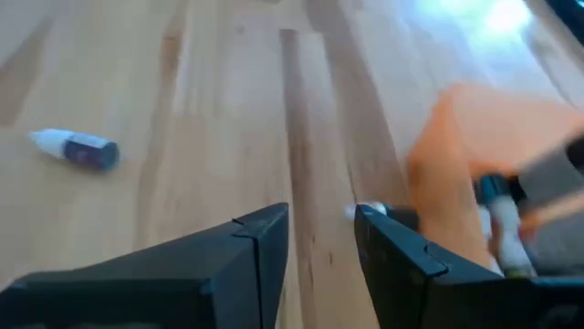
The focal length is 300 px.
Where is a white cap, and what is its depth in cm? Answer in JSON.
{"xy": [49, 138], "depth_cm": 17.4}
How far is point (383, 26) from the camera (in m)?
0.330
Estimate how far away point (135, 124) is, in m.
0.209
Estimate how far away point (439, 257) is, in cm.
6.6
